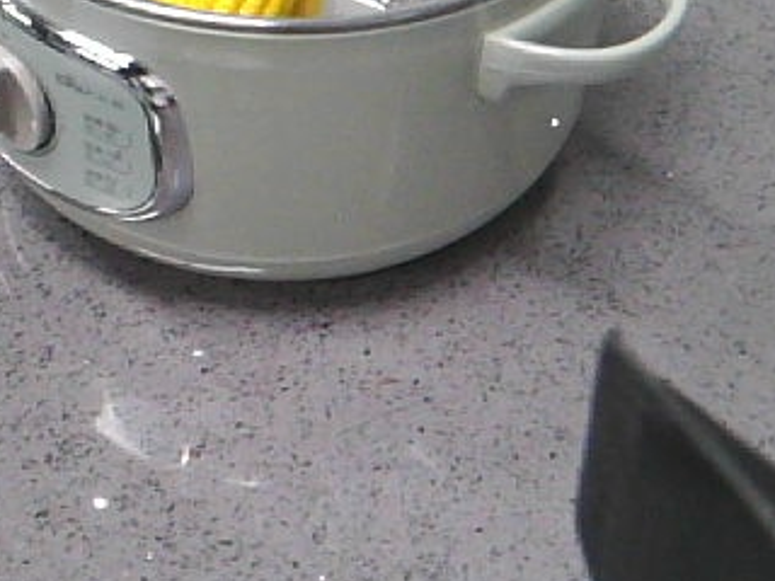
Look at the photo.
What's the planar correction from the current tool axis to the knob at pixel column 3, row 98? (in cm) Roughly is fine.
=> Move 8 centimeters to the left and 5 centimeters down.
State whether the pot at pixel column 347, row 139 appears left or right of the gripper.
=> It's right for the pot at pixel column 347, row 139.
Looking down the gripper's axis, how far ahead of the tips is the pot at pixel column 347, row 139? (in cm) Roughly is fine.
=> 24 centimeters more.
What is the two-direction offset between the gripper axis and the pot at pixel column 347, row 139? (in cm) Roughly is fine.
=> The alignment correction needed for the pot at pixel column 347, row 139 in the gripper frame is 3 centimeters to the right and 6 centimeters down.
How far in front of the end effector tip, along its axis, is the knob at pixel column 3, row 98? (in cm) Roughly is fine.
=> Roughly 26 centimeters ahead of the tips.
